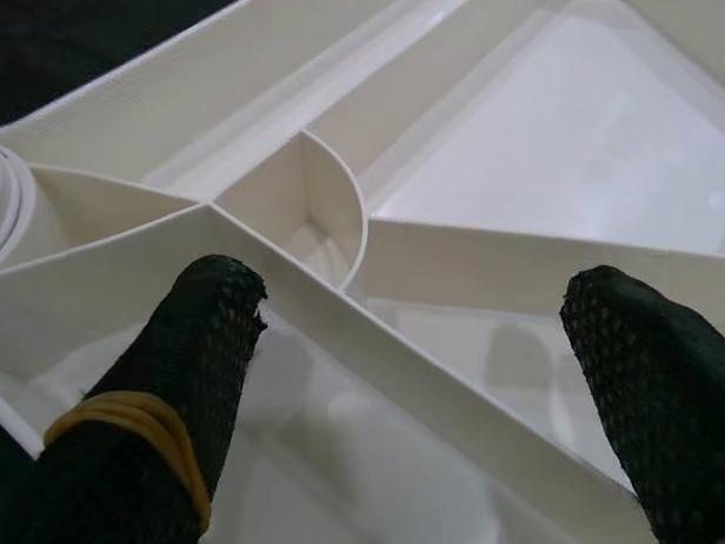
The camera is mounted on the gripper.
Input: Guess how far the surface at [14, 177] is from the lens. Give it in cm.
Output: ~12.0cm.
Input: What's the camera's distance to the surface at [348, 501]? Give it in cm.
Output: ~11.7cm.
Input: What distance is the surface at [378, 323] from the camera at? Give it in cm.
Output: ~10.4cm.
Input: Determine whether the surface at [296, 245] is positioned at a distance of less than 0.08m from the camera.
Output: Nope.
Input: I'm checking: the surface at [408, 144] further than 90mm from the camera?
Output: Yep.
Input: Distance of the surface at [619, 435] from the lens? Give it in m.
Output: ~0.079m.
